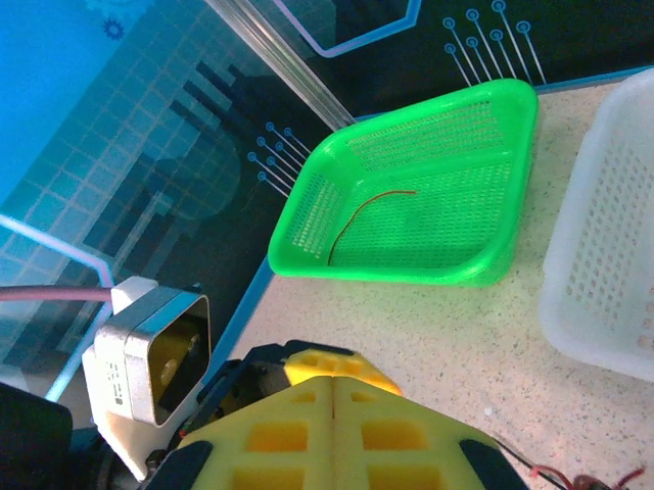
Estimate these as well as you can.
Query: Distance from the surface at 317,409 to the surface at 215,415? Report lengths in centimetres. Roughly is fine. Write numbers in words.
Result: fourteen centimetres
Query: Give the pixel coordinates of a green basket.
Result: 307,235
